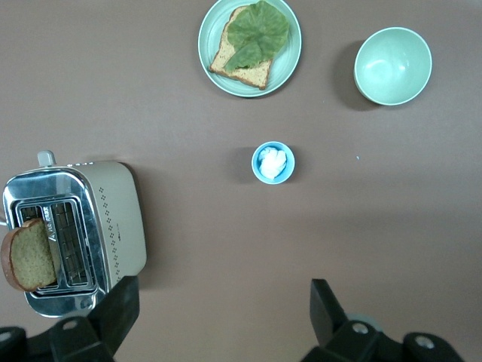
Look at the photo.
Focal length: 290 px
1. Should the toaster be slid right or left to be centred horizontally, assuming the camera doesn't move?
right
2. To reach the pale green bowl near 394,59, does the plate near 216,18 need to go left or right, judging by the image?
right
3. To reach the toaster in this image, which way should the plate near 216,18 go vertically?
down
4. In the robot's view, is the pale green bowl near 394,59 wider than 200 millimetres? Return a boolean.
false
5. In the displayed image, does the toaster lie down or up relative to the pale green bowl near 394,59?
down
